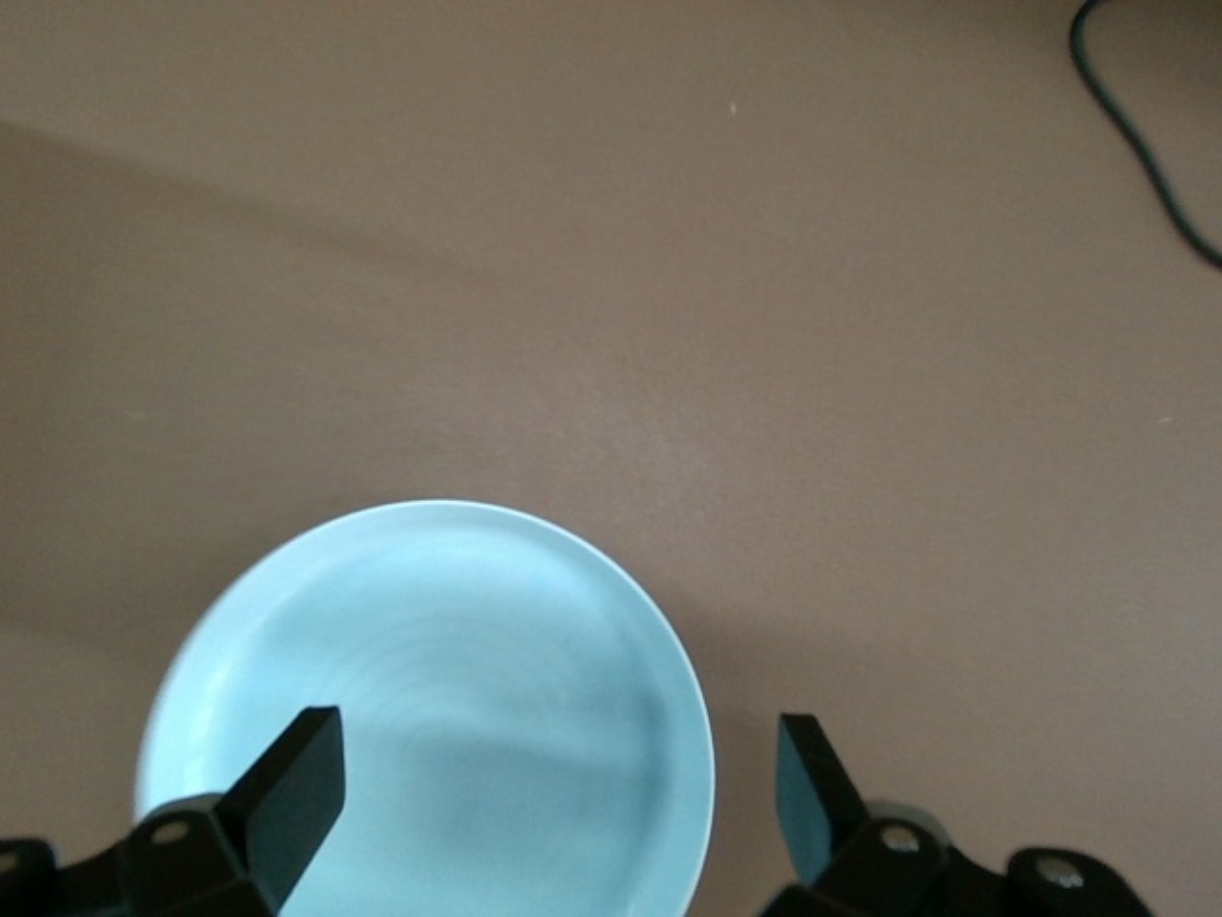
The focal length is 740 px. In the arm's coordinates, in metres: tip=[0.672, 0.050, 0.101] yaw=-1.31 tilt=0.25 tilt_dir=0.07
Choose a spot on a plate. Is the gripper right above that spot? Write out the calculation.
Plate: pixel (510, 682)
Going straight down, the gripper lands at: (570, 668)
Error right in the image ≈ -0.021 m
Error up in the image ≈ -0.005 m
Image right, in the arm's axes = (cos(yaw), sin(yaw)) = (cos(-1.31), sin(-1.31)) = (0.258, -0.966)
Image up, in the arm's axes = (-sin(yaw), cos(yaw)) = (0.966, 0.258)
Move = error right × image right + error up × image up = -0.021 × (0.258, -0.966) + (-0.005) × (0.966, 0.258) = (-0.010, 0.019) m
New position = tip + move = (0.672, 0.050) + (-0.010, 0.019) = (0.662, 0.069) m
Distance to move = √((-0.010)² + 0.019²) = 0.021 m
Lined up (within 0.02 m)? 0.021 ≥ 0.02, so no
